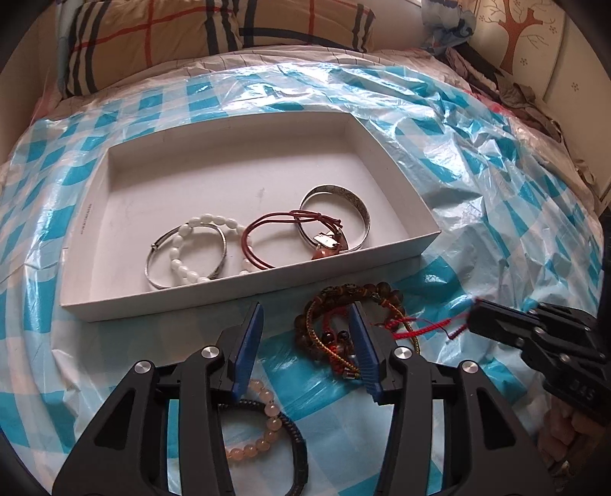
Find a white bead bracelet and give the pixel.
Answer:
[199,244]

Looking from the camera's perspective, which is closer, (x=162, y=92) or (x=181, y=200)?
(x=181, y=200)

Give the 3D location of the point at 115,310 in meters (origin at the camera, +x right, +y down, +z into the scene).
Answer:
(-0.122, 0.040, 0.113)

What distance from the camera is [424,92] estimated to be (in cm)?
46.2

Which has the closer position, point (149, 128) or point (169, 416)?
point (169, 416)

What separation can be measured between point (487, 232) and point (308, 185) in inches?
7.03

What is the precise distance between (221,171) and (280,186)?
0.206 ft

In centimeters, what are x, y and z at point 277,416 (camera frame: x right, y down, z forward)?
(-1.4, 9.0, 10.2)

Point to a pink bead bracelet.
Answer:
(260, 427)

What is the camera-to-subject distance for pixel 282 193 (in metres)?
0.21

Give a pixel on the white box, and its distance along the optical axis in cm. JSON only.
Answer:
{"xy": [248, 290], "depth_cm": 14.3}

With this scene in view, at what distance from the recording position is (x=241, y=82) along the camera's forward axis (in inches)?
15.72

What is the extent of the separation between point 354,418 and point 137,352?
0.474 feet

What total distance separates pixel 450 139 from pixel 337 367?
344 mm

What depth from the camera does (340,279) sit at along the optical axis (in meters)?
0.17

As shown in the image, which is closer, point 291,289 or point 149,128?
point 291,289

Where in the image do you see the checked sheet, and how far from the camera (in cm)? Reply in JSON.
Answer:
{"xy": [497, 213], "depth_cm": 20.8}

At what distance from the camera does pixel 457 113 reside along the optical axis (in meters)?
0.42

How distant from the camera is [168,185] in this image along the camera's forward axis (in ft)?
0.65

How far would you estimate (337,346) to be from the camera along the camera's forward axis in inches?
5.27

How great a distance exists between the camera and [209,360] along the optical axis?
71mm
